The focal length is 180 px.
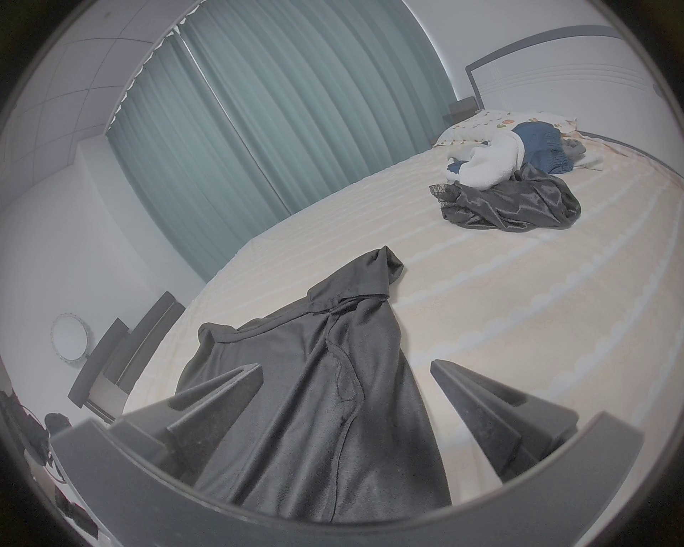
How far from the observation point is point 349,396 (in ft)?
0.52

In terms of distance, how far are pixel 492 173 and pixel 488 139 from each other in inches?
21.70

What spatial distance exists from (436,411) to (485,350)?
0.07 meters

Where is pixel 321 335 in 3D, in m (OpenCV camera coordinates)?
(-0.026, 0.083, 0.239)

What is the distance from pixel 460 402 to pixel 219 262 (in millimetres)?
2492

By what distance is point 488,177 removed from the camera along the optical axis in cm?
24.2

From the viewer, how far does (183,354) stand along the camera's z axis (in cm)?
41.6

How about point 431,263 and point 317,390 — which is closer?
point 317,390

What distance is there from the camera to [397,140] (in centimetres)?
122.2

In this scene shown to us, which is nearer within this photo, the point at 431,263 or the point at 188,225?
the point at 431,263

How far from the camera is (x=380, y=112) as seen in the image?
1.11 meters

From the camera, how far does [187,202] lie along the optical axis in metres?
1.55

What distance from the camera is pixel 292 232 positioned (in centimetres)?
83.4

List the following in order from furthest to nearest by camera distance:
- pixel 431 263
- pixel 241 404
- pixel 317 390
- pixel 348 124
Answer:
pixel 348 124 > pixel 431 263 > pixel 317 390 > pixel 241 404

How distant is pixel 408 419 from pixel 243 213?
6.425 ft

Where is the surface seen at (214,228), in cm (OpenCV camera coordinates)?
(-138.4, -49.5, 174.0)

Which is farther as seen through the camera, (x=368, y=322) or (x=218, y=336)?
(x=218, y=336)

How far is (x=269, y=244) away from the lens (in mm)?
879

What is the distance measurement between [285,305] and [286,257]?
271mm

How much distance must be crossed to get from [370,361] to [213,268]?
2527 mm

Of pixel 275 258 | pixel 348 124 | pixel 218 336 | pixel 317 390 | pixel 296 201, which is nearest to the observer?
pixel 317 390

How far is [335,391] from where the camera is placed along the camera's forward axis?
0.17 metres

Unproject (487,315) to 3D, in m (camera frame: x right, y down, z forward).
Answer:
(0.148, 0.042, 0.155)
